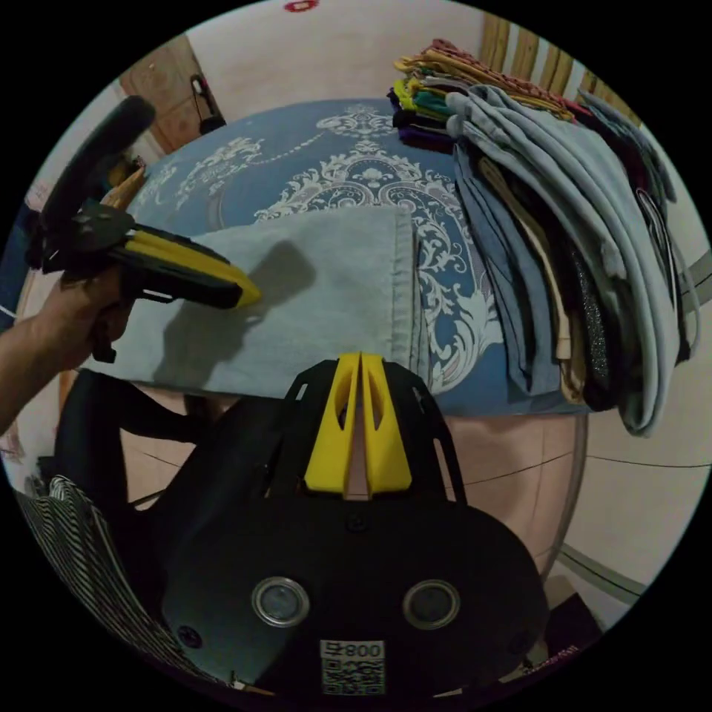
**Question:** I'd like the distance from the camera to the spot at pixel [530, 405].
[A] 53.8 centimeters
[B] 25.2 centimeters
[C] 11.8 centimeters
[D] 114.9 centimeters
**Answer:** [B] 25.2 centimeters

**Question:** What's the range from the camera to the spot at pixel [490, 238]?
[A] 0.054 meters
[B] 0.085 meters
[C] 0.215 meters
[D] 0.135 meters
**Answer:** [C] 0.215 meters

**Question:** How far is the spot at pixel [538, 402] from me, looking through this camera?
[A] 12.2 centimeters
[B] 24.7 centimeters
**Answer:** [B] 24.7 centimeters

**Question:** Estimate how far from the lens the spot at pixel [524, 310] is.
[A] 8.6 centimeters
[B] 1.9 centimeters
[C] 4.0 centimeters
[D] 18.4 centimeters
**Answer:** [D] 18.4 centimeters

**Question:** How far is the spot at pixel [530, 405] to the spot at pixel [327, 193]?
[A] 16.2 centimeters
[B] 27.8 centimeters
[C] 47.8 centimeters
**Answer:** [C] 47.8 centimeters

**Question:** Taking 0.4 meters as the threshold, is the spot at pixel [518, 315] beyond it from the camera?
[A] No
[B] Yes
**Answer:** [A] No

